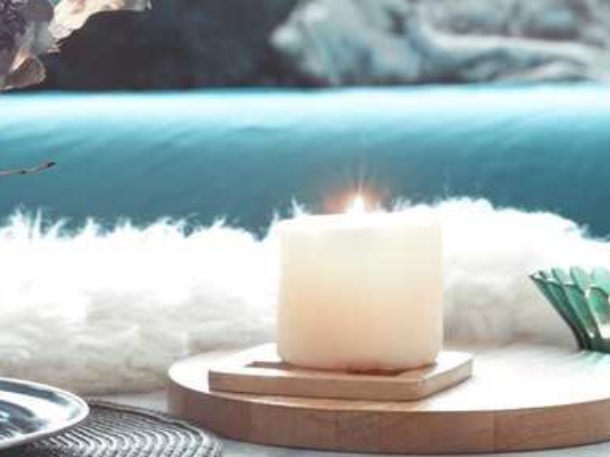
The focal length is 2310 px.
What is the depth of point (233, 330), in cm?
154.6
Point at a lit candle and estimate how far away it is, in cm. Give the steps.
Pixel: (360, 292)
Opposite edges: (281, 289), (441, 295)
Apparent size = sqrt((441 - 281)^2 + (295 - 289)^2) = 160 px
True size ≈ 9.6 cm
Depth = focal length * true size / apparent size = 2310 * 9.6 / 160 = 138.6 cm
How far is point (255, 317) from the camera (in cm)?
156.8
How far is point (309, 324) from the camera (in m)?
1.380
